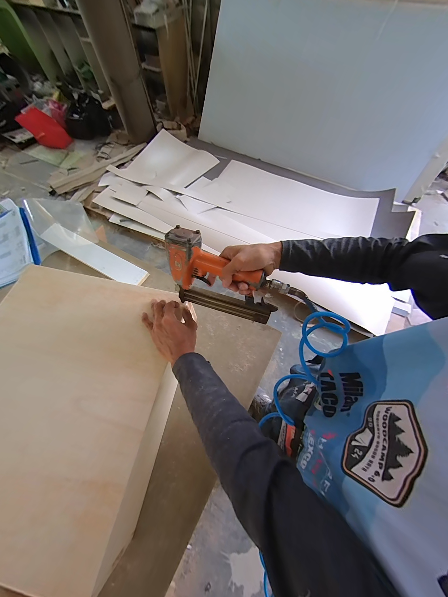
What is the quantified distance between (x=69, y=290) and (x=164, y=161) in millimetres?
1981

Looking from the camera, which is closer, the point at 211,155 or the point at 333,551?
the point at 333,551

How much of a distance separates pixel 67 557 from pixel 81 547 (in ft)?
0.066

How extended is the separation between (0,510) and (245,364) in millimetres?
524

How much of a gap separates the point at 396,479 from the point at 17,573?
0.537 meters

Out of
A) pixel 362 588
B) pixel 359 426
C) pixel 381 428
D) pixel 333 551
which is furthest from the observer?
pixel 359 426

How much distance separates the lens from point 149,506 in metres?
0.450

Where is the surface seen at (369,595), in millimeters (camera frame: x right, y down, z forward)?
(103, 210, 141)

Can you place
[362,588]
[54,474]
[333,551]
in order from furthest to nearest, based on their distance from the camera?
[54,474] → [333,551] → [362,588]

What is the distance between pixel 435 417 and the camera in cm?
19.5

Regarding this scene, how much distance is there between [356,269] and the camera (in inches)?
14.21

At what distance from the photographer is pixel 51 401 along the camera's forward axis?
0.393m

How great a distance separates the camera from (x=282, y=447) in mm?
452

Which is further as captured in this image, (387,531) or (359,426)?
(359,426)

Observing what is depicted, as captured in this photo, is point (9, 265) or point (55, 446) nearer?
point (55, 446)

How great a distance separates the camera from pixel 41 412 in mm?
385

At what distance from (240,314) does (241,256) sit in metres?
0.149

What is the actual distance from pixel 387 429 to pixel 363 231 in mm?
2092

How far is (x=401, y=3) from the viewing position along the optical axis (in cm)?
150.1

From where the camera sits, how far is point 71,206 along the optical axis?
0.851 metres

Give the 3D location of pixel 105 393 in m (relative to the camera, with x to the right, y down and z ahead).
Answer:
(-0.239, 0.192, 0.403)

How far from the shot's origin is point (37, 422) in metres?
0.379

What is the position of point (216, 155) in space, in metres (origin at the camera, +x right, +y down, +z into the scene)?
(-0.081, -1.478, 2.062)
